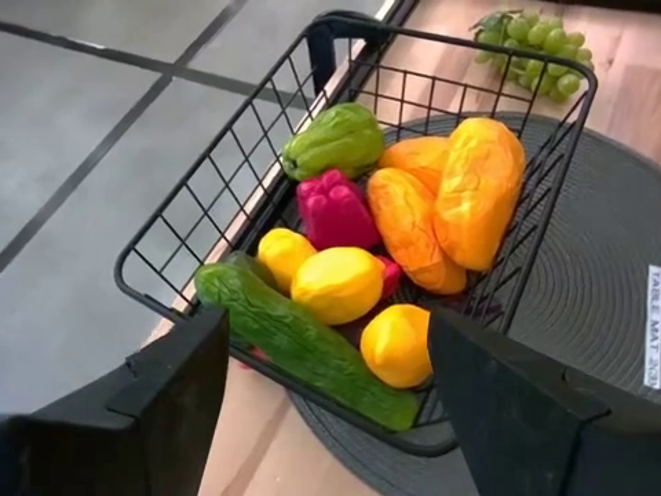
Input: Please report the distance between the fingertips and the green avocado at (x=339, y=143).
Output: 28.4 cm
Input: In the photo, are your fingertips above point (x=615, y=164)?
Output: no
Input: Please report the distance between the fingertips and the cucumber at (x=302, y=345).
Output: 18.9 cm
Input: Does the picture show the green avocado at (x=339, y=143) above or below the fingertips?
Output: above
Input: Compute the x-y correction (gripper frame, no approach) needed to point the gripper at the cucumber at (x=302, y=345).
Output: 0.8 cm left, 10.2 cm down
